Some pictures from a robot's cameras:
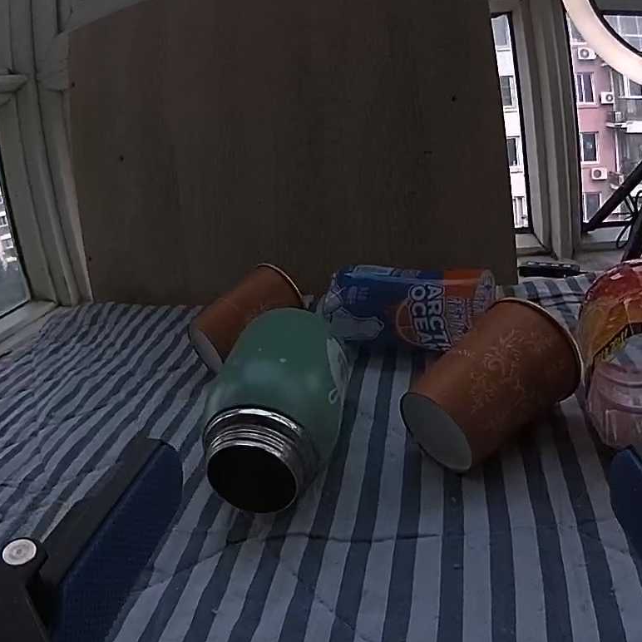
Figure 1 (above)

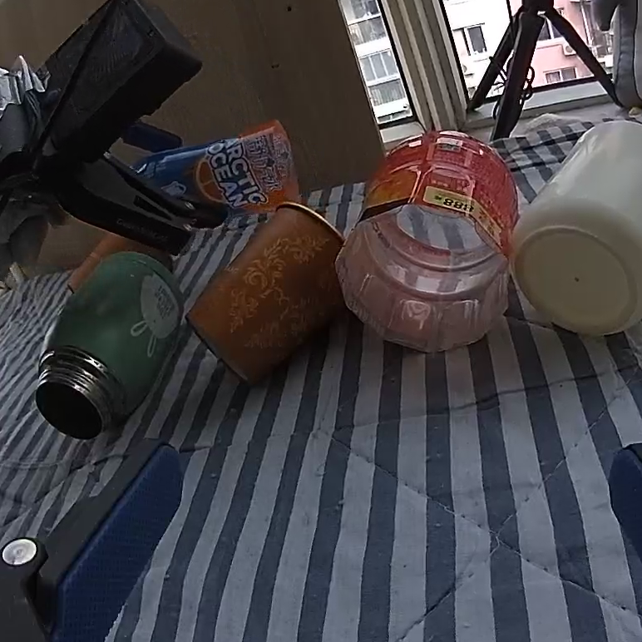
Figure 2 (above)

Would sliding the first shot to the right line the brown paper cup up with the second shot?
no
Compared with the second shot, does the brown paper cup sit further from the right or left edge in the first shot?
left
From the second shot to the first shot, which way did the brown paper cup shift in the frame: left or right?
right
